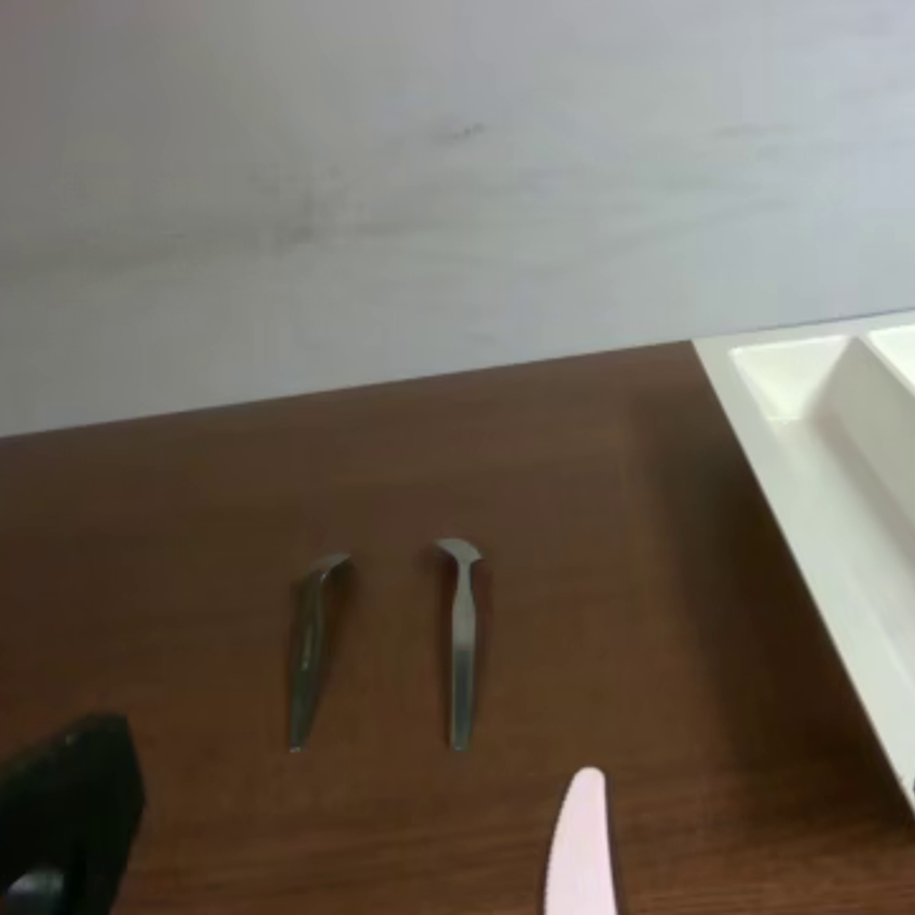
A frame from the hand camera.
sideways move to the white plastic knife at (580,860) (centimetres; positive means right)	+1.5
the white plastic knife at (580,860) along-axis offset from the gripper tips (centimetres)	11.2
